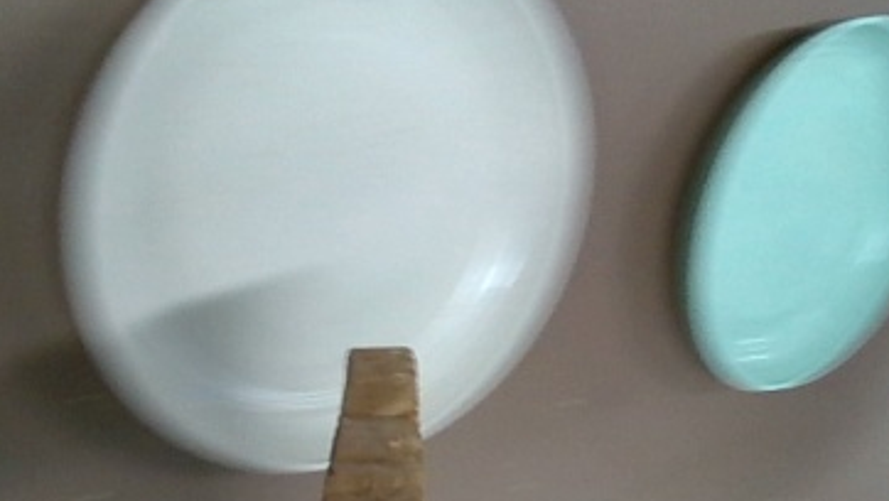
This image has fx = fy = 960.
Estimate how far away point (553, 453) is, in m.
0.49
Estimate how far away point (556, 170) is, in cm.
40.1
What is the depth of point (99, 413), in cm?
33.7
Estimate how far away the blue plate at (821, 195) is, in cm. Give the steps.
Actual span ≈ 20.2 cm
Edge pixels: (764, 389), (873, 17)
Span in the image = √((873 - 764)² + (389 - 17)²) = 388 px
Depth = focal length × actual span / span in the image = 960 × 20.2 / 388 = 50.0 cm
